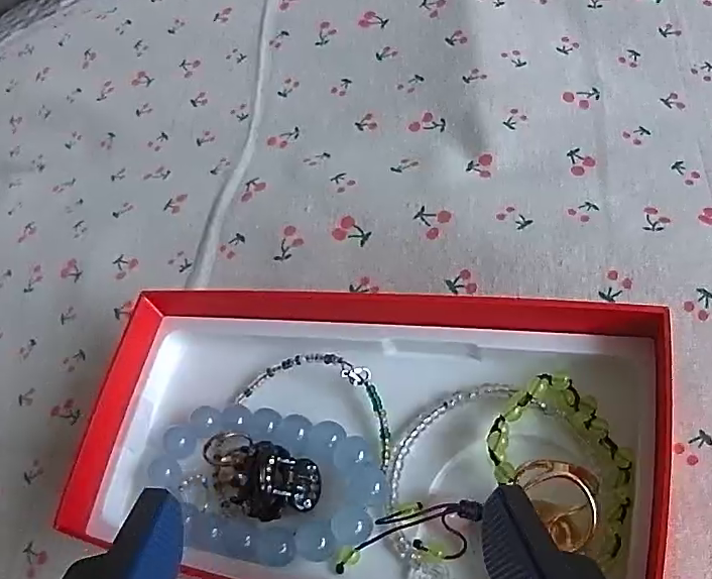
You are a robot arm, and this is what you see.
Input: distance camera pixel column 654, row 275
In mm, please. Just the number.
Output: 216
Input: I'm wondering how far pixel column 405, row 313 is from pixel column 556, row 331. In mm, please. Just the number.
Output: 46
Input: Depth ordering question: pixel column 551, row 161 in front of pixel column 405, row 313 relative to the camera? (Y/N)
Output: N
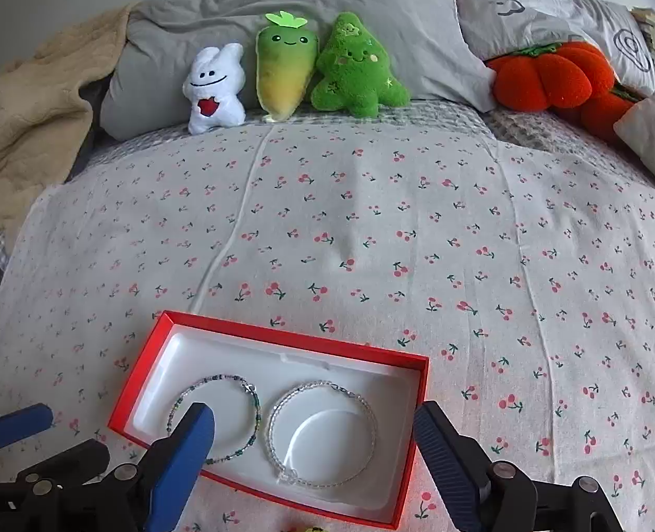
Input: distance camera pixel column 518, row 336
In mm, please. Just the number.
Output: 219
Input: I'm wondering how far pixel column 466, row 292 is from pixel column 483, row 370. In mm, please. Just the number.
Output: 74
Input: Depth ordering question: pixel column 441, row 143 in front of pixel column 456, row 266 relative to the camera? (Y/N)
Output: N
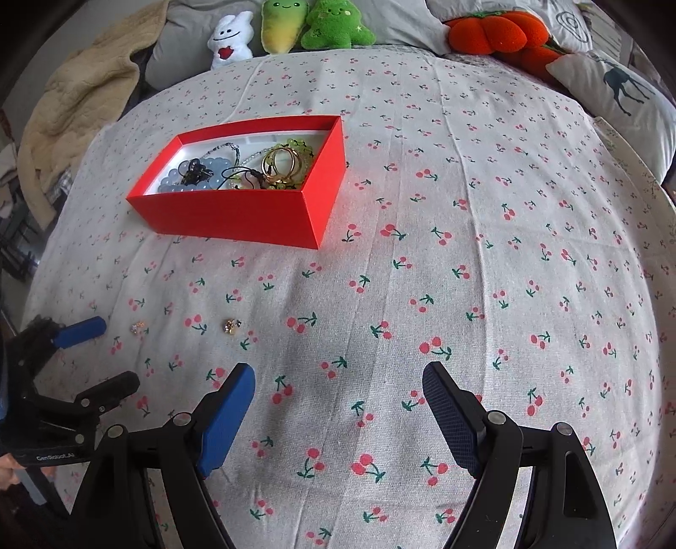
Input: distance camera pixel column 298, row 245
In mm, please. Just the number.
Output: 181
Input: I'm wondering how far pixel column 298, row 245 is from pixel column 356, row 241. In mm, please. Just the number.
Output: 41
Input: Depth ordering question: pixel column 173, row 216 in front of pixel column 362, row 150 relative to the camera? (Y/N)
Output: Y
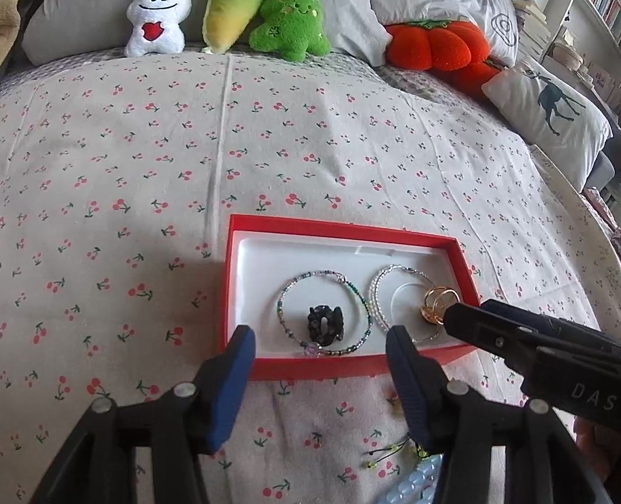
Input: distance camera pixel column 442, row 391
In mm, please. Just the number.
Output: 69
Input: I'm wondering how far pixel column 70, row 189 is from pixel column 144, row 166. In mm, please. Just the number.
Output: 81
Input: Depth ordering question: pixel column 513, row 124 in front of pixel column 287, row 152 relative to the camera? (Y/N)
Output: N
